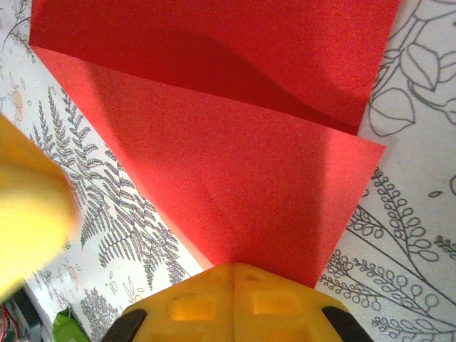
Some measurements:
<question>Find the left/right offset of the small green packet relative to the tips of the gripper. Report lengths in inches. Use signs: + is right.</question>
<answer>-4.7</answer>
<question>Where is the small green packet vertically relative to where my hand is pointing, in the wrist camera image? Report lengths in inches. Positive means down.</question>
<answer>4.7</answer>
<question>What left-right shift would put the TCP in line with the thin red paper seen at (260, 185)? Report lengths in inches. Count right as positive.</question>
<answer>0.3</answer>
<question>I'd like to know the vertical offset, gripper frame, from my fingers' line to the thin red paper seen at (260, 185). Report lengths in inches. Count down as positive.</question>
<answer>-1.4</answer>
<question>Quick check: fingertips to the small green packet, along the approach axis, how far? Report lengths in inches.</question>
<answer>2.5</answer>
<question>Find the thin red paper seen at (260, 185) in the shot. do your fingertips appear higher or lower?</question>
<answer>lower</answer>
